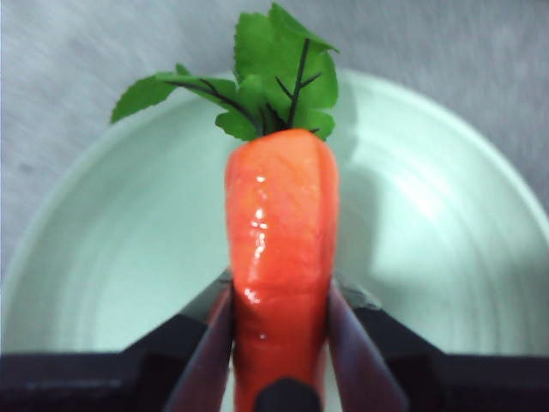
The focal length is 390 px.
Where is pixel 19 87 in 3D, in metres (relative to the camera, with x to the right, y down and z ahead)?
(-0.157, -0.071, 0.232)

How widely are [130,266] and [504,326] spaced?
15.0cm

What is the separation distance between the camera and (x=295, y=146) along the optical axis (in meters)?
0.12

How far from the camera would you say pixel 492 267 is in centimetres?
14.3

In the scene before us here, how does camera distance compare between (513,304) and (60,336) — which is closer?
(513,304)

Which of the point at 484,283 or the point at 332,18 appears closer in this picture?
the point at 484,283

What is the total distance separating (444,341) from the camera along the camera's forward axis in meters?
0.14

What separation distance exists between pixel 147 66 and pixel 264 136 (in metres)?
0.13

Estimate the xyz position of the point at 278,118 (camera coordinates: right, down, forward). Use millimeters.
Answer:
(-1, -31, 138)

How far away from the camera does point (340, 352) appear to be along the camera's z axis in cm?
10.8

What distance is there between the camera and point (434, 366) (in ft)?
0.20

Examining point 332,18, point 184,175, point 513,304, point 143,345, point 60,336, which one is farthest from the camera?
point 332,18

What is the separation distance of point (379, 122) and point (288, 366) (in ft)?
0.34

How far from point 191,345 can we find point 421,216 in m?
0.10

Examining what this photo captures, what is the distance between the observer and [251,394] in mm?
112

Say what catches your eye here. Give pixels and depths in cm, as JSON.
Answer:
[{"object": "carrot", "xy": [282, 249], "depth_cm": 11.4}]

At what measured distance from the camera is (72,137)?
0.21 metres

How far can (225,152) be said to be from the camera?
18.6 cm
